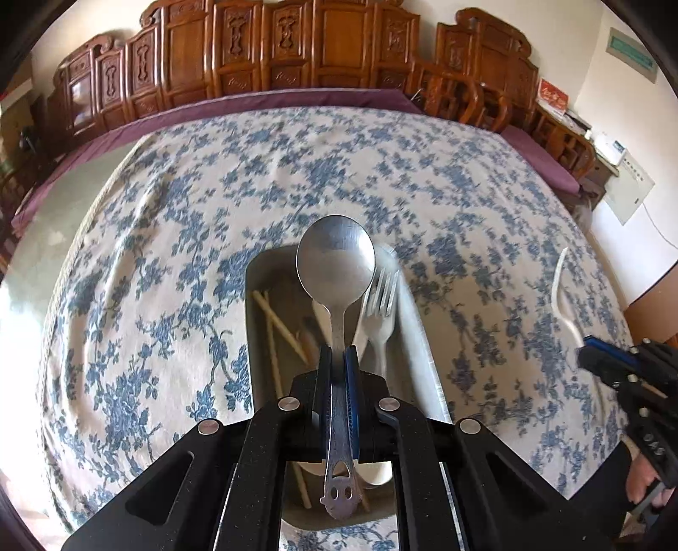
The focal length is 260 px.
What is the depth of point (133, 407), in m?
0.169
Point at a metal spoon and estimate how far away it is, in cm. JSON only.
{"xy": [335, 253], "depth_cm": 14.3}
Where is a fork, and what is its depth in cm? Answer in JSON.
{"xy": [377, 316], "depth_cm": 21.0}
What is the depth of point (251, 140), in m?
0.398
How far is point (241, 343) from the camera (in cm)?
21.7
